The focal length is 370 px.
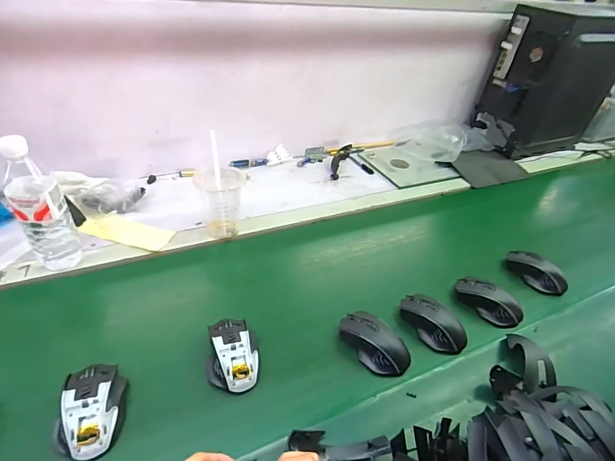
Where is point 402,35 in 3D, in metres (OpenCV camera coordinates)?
(0.254, -0.522, 1.010)

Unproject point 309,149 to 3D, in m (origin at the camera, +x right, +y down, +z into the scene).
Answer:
(0.005, -0.230, 1.065)

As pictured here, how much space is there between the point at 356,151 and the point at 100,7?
27.30 inches

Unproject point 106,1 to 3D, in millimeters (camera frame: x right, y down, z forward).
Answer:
(-374, -424, 692)

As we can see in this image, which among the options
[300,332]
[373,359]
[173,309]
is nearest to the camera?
[373,359]

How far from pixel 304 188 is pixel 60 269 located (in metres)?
0.557

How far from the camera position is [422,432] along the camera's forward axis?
0.421 m

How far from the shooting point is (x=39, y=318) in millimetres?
665

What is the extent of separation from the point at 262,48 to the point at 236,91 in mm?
111

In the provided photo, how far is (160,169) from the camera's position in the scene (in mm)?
905

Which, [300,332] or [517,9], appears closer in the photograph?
[300,332]

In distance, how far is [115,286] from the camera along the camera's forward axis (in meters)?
0.726

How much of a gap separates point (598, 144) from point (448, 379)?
4.389 ft

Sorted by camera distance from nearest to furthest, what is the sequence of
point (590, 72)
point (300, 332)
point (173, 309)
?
point (300, 332) → point (173, 309) → point (590, 72)

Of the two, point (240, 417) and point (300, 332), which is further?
point (300, 332)

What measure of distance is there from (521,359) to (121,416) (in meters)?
0.557

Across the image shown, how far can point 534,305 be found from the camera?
67.8cm

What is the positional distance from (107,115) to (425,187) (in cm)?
78.2

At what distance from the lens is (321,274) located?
71.3cm

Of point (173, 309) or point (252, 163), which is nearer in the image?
point (173, 309)

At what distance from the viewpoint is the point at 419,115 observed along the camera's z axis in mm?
1194

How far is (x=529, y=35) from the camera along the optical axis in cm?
103.9

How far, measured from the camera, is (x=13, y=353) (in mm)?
638
